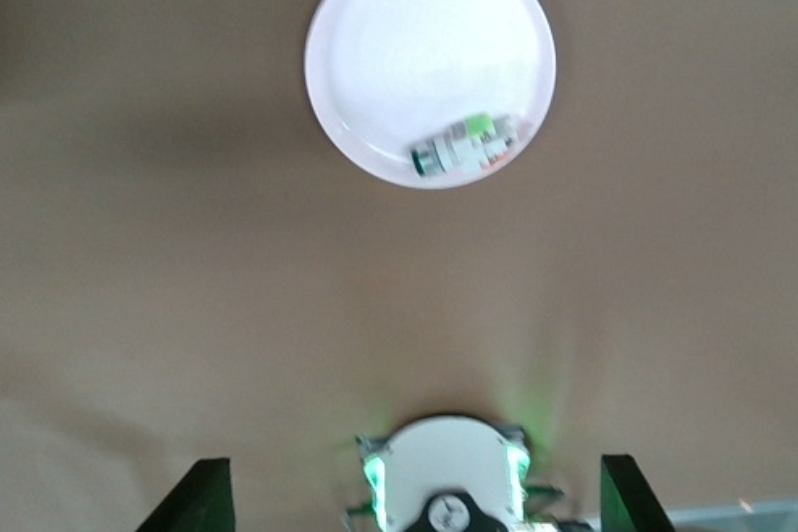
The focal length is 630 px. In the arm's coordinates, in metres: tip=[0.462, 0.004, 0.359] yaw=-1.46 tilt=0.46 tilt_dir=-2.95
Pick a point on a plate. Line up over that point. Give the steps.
Plate: at (430, 39)
Spot straight below the gripper: (415, 56)
Offset right in the image ~ 0.011 m
Offset up in the image ~ 0.012 m
Image right, in the arm's axes = (cos(yaw), sin(yaw)) = (cos(-1.46), sin(-1.46)) = (0.111, -0.994)
Image up, in the arm's axes = (-sin(yaw), cos(yaw)) = (0.994, 0.111)
Move = offset right * image right + offset up * image up = 0.011 * (0.111, -0.994) + 0.012 * (0.994, 0.111) = (0.013, -0.010) m
Goal = tip + move = (0.462, 0.004) + (0.013, -0.010) = (0.475, -0.006) m
Distance to move = sqrt(0.013**2 + (-0.010)**2) = 0.016 m
Lined up to begin with (within 0.02 m)? 0.016 < 0.02, so yes
